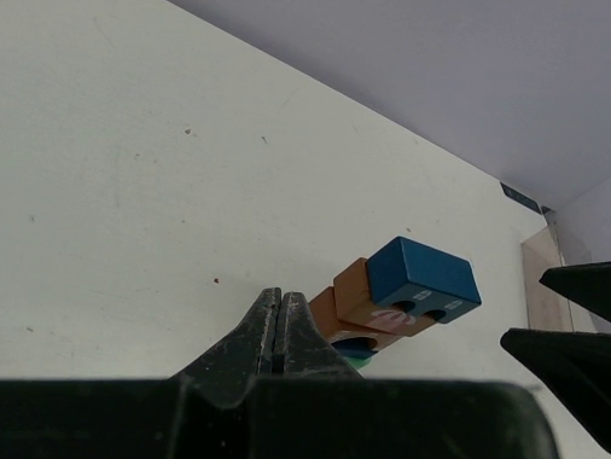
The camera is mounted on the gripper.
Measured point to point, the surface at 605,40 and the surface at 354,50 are 341mm apart.
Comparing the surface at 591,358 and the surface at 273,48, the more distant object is the surface at 273,48.
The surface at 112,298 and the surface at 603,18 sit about 681mm from each other.
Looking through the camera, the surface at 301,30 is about 617mm away.
